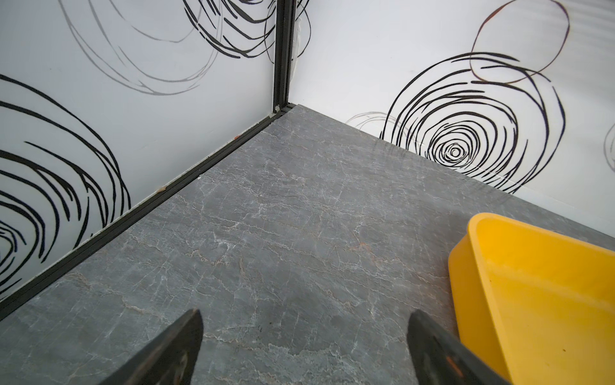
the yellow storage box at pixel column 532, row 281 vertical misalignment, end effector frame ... down 0.14 metres
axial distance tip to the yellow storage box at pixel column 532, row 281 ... 0.15 metres
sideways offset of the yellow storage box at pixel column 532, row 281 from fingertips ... right 0.31 metres
